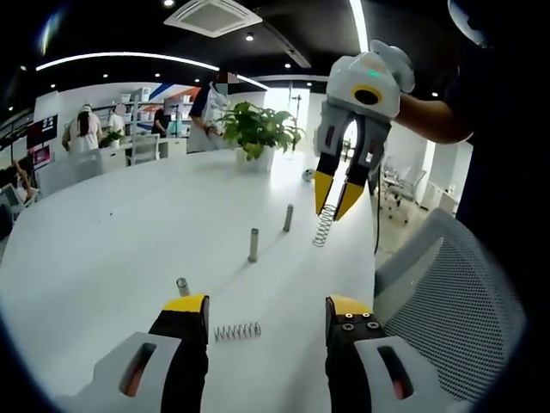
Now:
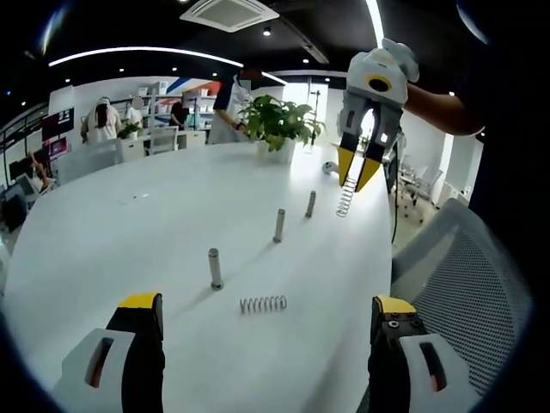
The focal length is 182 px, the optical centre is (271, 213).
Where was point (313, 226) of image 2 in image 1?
[291, 242]
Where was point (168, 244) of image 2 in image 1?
[142, 267]
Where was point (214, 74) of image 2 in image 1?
[196, 80]
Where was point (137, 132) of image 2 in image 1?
[119, 140]
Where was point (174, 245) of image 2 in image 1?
[149, 268]
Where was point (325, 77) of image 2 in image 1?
[307, 82]
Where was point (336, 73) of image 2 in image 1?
[318, 77]
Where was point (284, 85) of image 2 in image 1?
[265, 90]
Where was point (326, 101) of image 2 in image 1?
[308, 105]
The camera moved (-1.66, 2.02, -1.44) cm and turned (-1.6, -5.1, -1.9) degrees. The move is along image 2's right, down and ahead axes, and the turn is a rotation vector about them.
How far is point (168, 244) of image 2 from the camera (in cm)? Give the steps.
Match in image 1: (142, 267)
Lens distortion: too large to triangulate
Estimated depth ≈ 25.7 cm
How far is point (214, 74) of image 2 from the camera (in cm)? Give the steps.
Match in image 1: (196, 80)
Lens distortion: too large to triangulate
Estimated depth ≈ 388.2 cm
